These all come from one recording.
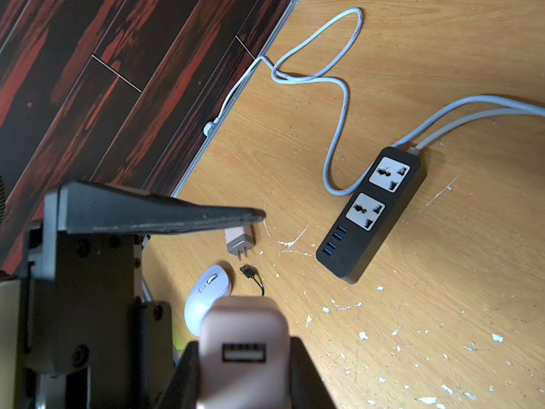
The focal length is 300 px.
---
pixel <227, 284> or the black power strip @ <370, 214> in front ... the black power strip @ <370, 214>
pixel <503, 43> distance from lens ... 37.8 cm
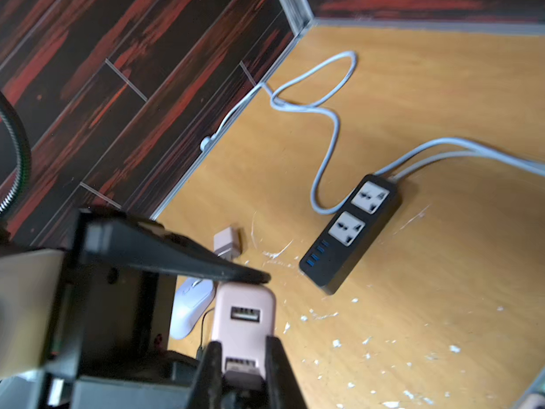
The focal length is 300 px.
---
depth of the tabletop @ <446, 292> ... 35.1 cm
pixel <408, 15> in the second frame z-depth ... 58.0 cm
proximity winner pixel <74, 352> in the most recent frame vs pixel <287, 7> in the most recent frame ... pixel <74, 352> in the most recent frame
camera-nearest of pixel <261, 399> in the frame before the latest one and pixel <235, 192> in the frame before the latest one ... pixel <261, 399> in the frame before the latest one
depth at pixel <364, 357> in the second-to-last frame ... 34.8 cm
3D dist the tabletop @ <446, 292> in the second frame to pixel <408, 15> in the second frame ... 48.5 cm
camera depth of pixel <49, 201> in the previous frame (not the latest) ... 10.5 cm
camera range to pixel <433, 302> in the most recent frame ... 35.2 cm
